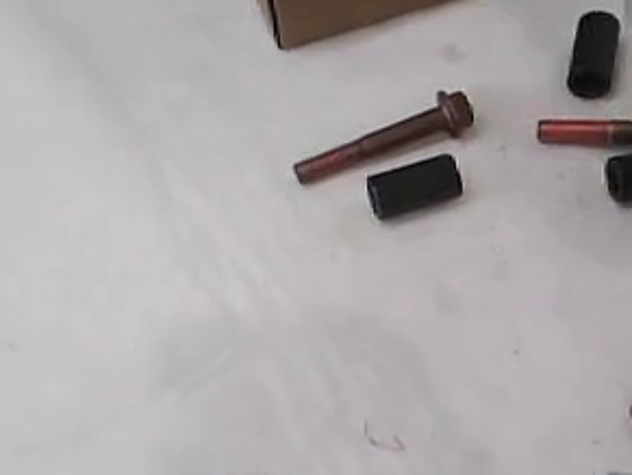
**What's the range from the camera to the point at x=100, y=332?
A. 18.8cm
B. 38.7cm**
B

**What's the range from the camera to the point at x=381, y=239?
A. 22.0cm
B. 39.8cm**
B

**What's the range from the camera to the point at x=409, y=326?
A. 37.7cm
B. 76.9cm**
A

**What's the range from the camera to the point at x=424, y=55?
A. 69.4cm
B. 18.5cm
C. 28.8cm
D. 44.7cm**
D

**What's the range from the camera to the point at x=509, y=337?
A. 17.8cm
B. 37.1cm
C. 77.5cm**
B

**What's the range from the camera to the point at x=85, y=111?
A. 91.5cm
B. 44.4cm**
B

